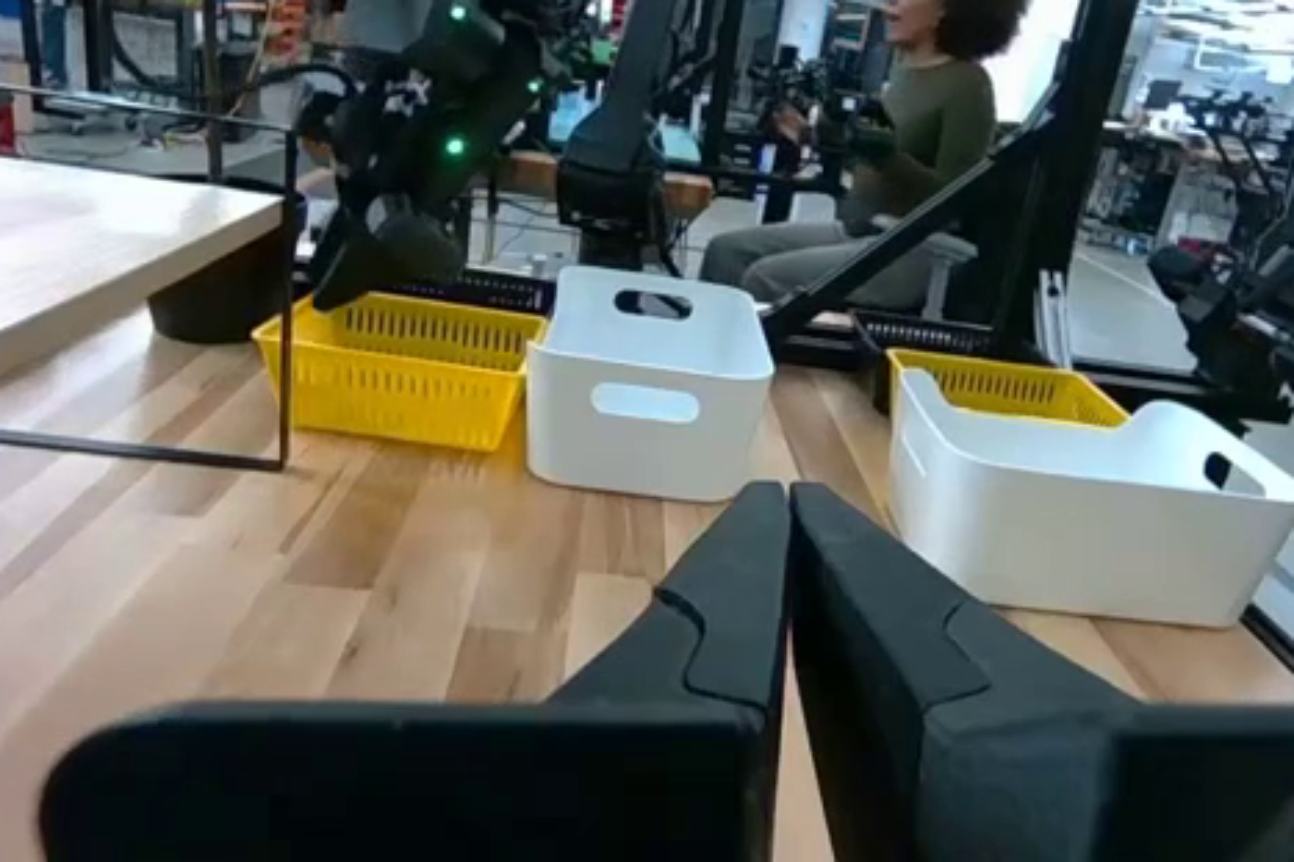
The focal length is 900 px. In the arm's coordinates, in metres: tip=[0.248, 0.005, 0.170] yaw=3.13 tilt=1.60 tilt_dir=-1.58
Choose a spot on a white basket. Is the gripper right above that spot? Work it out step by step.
White basket: at (647, 386)
Where the gripper would land: below the image
Error right in the image ~ -0.033 m
Error up in the image ~ 0.358 m
Image right, in the arm's axes = (cos(yaw), sin(yaw)) = (cos(3.13), sin(3.13)) = (-1.000, 0.012)
Image up, in the arm's axes = (-sin(yaw), cos(yaw)) = (-0.012, -1.000)
Move = error right * image right + error up * image up = -0.033 * (-1.000, 0.012) + 0.358 * (-0.012, -1.000) = (0.029, -0.358) m
New position = tip + move = (0.248, 0.005) + (0.029, -0.358) = (0.277, -0.353) m
Distance to move = sqrt(0.029**2 + (-0.358)**2) = 0.359 m
Lined up (within 0.02 m)? 0.359 >= 0.02, so no
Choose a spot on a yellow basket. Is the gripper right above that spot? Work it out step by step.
Yellow basket: at (408, 364)
Where the gripper would land: below the image
Error right in the image ~ -0.171 m
Error up in the image ~ 0.390 m
Image right, in the arm's axes = (cos(yaw), sin(yaw)) = (cos(3.13), sin(3.13)) = (-1.000, 0.012)
Image up, in the arm's axes = (-sin(yaw), cos(yaw)) = (-0.012, -1.000)
Move = error right * image right + error up * image up = -0.171 * (-1.000, 0.012) + 0.390 * (-0.012, -1.000) = (0.166, -0.392) m
New position = tip + move = (0.248, 0.005) + (0.166, -0.392) = (0.414, -0.387) m
Distance to move = sqrt(0.166**2 + (-0.392)**2) = 0.426 m
Lined up (within 0.02 m)? 0.426 >= 0.02, so no
